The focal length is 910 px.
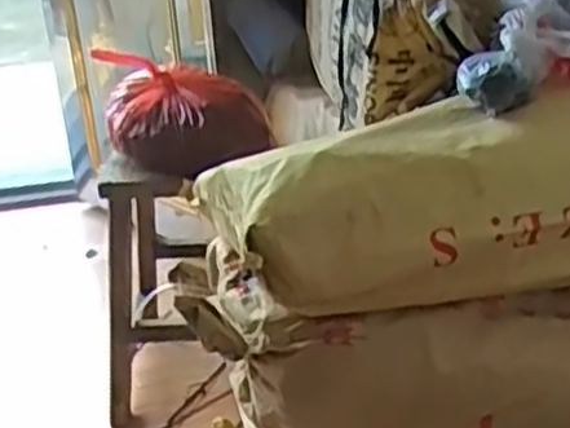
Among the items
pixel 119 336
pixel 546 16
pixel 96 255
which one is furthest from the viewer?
pixel 96 255

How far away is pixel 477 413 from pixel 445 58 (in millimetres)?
601

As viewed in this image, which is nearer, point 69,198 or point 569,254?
point 569,254

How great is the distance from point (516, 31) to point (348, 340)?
1.669ft

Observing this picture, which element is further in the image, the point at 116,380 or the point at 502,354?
the point at 116,380

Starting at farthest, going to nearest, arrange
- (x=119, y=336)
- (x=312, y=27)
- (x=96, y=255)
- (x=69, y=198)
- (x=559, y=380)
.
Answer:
(x=69, y=198), (x=96, y=255), (x=312, y=27), (x=119, y=336), (x=559, y=380)

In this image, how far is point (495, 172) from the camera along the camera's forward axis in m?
1.118

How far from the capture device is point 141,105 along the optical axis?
1591mm

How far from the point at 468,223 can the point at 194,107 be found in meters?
0.627

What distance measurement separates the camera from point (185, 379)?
190.7cm

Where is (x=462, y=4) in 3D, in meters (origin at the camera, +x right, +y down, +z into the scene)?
(0.274, -0.324, 1.403)

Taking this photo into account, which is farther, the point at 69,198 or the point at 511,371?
the point at 69,198

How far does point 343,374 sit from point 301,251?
0.172 m

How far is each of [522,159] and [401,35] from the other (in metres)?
0.390

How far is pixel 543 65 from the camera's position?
122.8 cm

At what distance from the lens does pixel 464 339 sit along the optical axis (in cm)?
109.1

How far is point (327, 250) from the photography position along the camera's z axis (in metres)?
1.023

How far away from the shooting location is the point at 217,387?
1.890m

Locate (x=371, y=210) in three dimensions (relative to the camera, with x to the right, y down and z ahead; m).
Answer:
(0.099, -0.004, 1.038)

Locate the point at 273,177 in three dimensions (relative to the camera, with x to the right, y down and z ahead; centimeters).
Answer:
(-1.4, -4.3, 108.1)

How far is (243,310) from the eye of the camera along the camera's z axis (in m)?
1.175

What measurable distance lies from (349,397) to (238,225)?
9.89 inches

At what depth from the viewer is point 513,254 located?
110.0 cm
